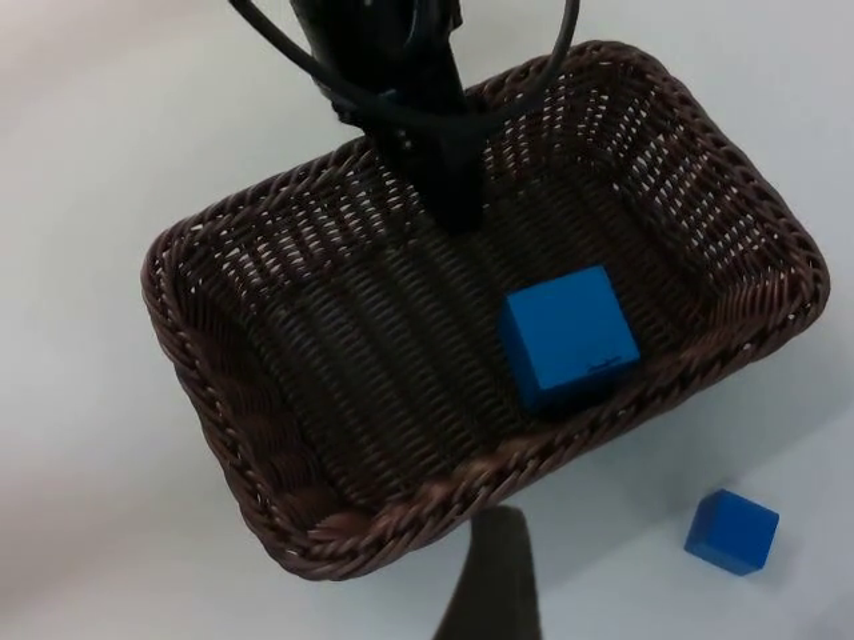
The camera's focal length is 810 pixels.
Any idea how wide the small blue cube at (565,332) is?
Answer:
The small blue cube at (565,332) is roughly 0.060m across.
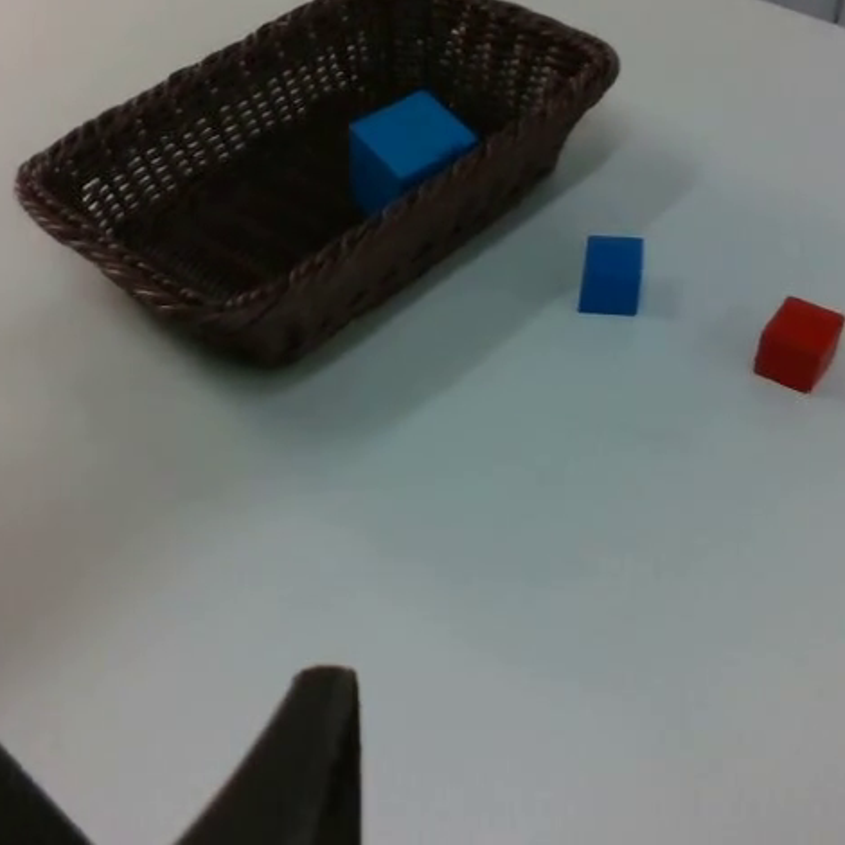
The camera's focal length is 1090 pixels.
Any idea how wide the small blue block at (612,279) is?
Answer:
The small blue block at (612,279) is roughly 0.027m across.
